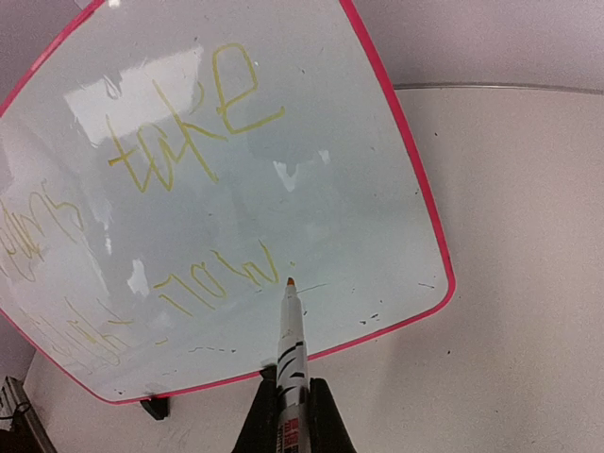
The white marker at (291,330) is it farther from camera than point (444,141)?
Nope

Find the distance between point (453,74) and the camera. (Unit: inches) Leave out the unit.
15.9

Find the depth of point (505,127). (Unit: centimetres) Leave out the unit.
32.1

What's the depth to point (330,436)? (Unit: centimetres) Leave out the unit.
6.4

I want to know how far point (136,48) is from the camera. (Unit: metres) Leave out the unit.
0.139

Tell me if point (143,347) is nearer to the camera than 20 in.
Yep

